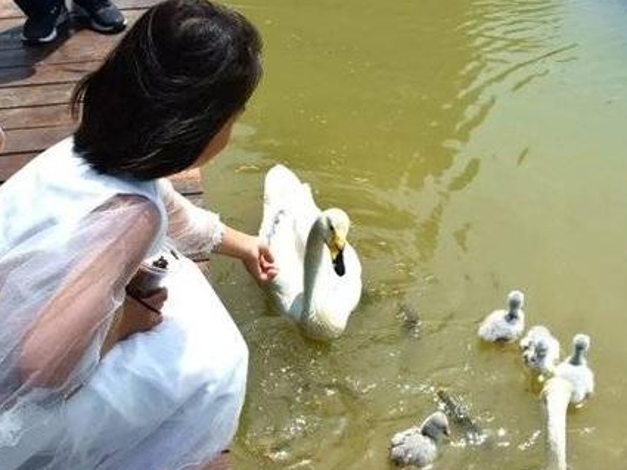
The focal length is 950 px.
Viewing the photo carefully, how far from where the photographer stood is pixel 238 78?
164 centimetres

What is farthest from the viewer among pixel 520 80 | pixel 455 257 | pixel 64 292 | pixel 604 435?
pixel 520 80

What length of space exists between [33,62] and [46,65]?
0.19ft

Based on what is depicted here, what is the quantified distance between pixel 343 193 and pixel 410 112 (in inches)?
31.6

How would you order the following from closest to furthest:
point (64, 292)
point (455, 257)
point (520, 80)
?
1. point (64, 292)
2. point (455, 257)
3. point (520, 80)

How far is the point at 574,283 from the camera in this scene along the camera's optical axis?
3.73 meters

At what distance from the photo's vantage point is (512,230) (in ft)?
13.0

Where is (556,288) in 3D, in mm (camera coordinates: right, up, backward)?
(957, -209, -3707)

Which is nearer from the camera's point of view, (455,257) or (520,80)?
(455,257)

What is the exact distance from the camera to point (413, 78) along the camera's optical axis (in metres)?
4.96

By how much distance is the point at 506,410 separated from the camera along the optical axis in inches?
126

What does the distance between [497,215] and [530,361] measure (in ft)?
3.13

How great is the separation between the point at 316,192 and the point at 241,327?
37.1 inches

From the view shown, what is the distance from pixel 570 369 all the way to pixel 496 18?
302cm

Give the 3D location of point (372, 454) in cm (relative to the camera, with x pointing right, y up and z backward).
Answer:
(19, -69, -300)

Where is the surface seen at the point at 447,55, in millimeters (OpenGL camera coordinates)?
(744, 997, -5187)

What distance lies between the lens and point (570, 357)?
3243 mm

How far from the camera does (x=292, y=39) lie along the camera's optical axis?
17.1 ft

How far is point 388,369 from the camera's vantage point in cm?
329

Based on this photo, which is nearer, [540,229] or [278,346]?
[278,346]

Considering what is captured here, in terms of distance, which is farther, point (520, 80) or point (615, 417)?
point (520, 80)

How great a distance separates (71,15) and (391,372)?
2070mm

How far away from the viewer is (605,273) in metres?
3.78
